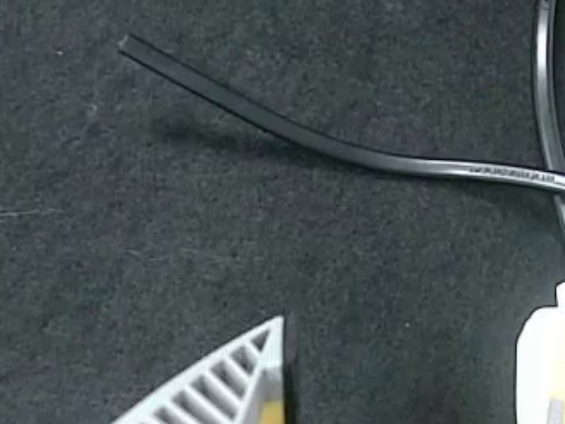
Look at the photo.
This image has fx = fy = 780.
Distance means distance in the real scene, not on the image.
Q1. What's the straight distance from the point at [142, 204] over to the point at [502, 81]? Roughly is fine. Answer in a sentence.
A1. The 3D distance between the point at [142, 204] and the point at [502, 81] comes to 10cm.

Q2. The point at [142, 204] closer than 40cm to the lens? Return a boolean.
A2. True

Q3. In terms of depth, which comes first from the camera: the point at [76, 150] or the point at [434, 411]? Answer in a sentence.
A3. Checking the point at [76, 150] against the point at [434, 411], the one with less depth is the point at [434, 411].

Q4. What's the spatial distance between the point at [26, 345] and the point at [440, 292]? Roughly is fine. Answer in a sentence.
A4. distance from the point at [26, 345] to the point at [440, 292] is roughly 9cm

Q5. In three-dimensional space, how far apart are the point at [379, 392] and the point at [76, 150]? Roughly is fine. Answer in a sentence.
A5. The distance separating the point at [379, 392] and the point at [76, 150] is roughly 9cm.

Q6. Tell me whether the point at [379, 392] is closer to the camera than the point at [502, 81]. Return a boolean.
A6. True

